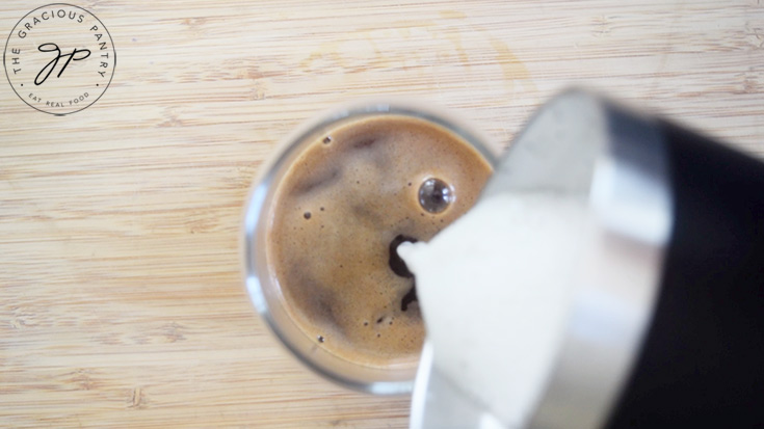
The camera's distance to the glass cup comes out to 29 cm.
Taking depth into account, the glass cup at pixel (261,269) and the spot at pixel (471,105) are 8 cm apart.
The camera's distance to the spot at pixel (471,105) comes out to 30 cm.
